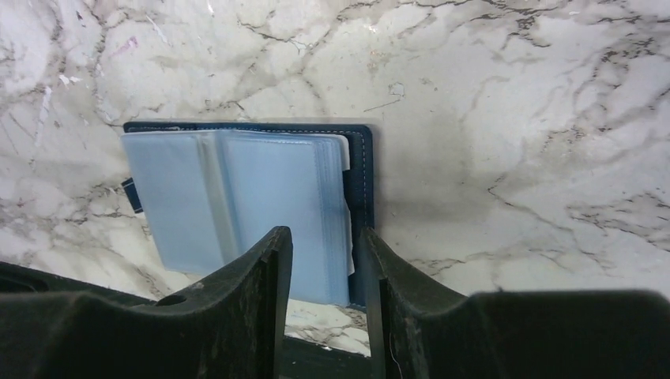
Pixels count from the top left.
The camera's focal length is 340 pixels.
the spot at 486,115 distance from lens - 13.8 cm
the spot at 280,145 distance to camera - 16.3 cm
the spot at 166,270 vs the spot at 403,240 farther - The spot at 166,270
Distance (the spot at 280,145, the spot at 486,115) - 9.1 cm
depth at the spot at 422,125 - 14.9 cm
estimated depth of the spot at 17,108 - 24.5 cm
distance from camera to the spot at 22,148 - 26.3 cm
